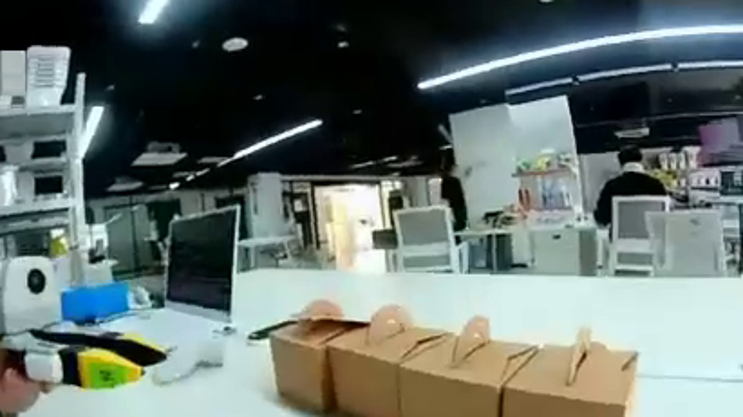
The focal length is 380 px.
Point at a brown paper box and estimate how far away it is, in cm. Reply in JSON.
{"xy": [366, 358], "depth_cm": 35.4}
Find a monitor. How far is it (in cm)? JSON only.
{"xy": [201, 240], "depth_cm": 87.6}
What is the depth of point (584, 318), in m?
0.560
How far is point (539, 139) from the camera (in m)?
3.394
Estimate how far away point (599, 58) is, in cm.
303.1
